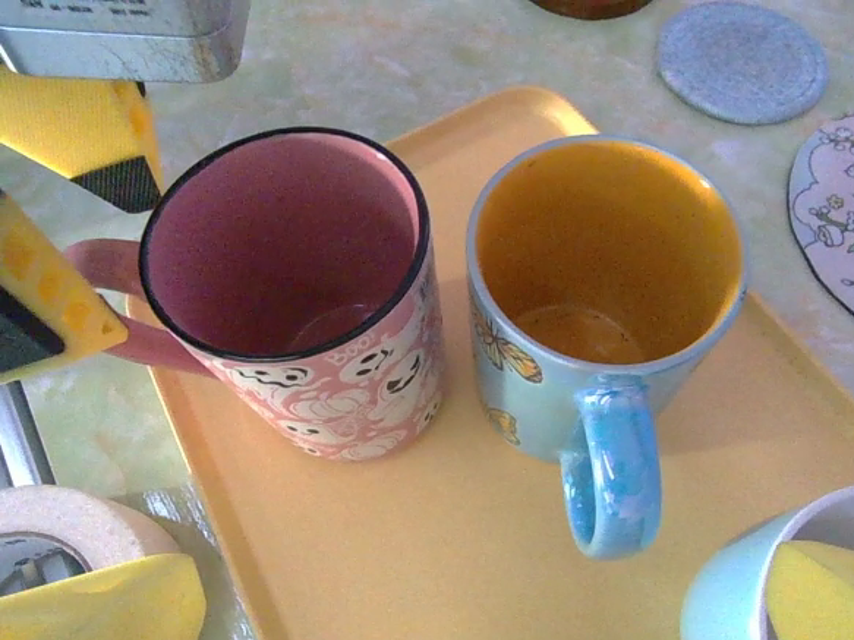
- Taking the cup as zero, is the gripper's sideways error toward the camera's right or left?
- Right.
- Is the gripper's horizontal pixel coordinate smaller or larger than the cup's, when x is measured from the right edge of the camera image?
- Smaller.
- To centre the round grey coaster near (740,62) in the next shot, should the wrist yaw left or right?
- Right.
